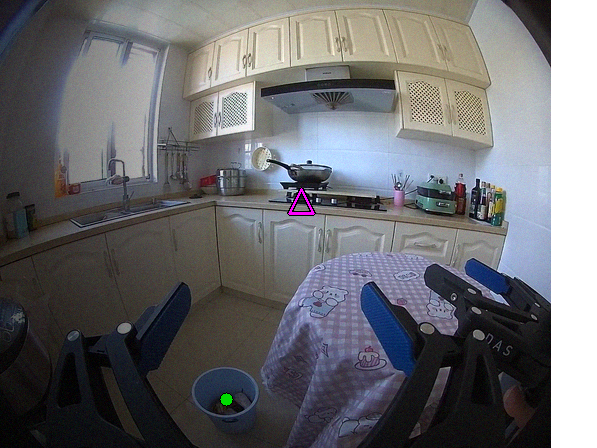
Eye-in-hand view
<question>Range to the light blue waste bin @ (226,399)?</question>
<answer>roughly 68 centimeters</answer>
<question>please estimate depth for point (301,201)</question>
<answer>roughly 145 centimeters</answer>
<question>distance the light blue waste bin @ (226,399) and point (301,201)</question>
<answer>roughly 127 centimeters</answer>
